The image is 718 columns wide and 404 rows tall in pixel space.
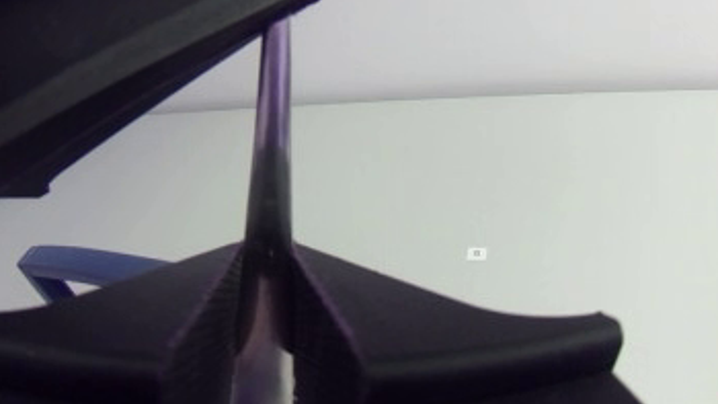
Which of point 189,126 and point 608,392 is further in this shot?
point 189,126

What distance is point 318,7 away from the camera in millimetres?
592

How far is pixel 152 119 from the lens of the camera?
80.5 centimetres

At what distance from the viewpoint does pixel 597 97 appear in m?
0.538

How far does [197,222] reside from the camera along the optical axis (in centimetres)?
54.7

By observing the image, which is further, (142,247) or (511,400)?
(142,247)

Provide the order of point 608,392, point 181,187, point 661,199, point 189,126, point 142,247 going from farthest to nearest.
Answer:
point 189,126
point 181,187
point 142,247
point 661,199
point 608,392

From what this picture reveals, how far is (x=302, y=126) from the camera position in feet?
2.155

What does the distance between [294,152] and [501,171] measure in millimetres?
271

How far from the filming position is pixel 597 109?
519mm

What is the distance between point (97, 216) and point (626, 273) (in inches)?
25.95

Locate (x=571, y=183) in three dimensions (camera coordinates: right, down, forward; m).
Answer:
(0.222, -0.012, 0.451)

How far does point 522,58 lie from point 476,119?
107 millimetres

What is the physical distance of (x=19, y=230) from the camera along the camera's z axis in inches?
24.43

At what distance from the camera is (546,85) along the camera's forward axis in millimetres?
582

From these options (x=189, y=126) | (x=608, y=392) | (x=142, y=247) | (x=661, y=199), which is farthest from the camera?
(x=189, y=126)

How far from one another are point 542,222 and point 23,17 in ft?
1.438

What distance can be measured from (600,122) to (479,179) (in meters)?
0.176

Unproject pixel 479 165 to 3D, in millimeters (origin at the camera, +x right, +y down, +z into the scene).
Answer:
(135, -38, 509)

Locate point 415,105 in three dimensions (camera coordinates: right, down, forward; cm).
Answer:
(7.8, -12.8, 62.3)

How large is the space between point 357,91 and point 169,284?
63.2cm

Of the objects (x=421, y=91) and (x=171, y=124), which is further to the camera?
(x=171, y=124)

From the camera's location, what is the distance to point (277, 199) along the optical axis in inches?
3.99
